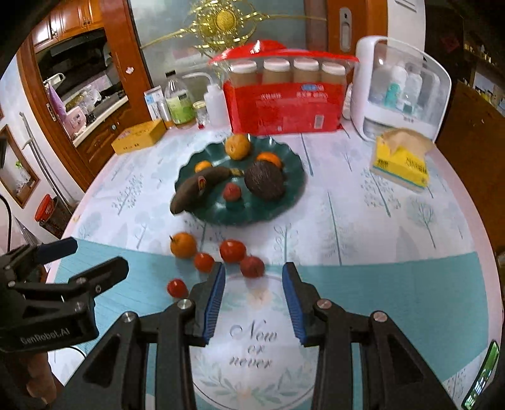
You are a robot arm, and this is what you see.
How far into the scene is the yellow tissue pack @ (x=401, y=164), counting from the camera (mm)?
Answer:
288
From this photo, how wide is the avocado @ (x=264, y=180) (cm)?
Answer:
6.8
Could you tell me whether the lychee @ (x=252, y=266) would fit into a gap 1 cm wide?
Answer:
No
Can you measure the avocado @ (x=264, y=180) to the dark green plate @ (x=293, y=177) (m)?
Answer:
0.070
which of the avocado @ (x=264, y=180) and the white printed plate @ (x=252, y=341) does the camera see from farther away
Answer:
avocado
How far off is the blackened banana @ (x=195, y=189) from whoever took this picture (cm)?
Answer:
30.1
